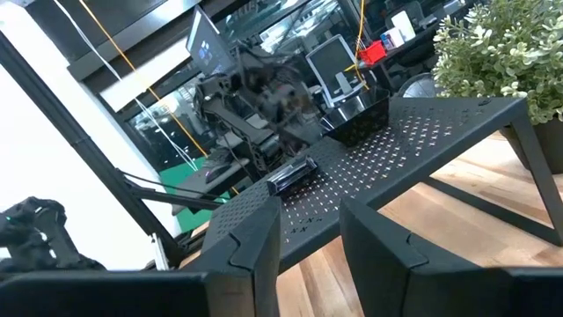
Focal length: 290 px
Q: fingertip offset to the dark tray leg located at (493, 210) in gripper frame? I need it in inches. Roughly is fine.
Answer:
right: 9, then down: 5, then forward: 8
